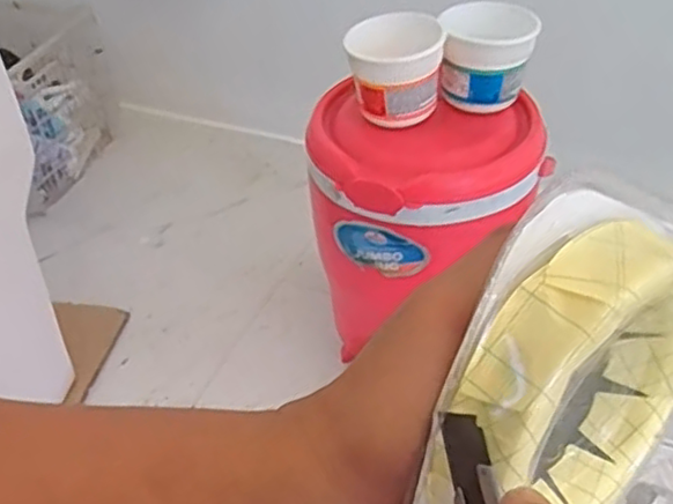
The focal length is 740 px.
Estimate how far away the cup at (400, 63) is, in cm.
70.5
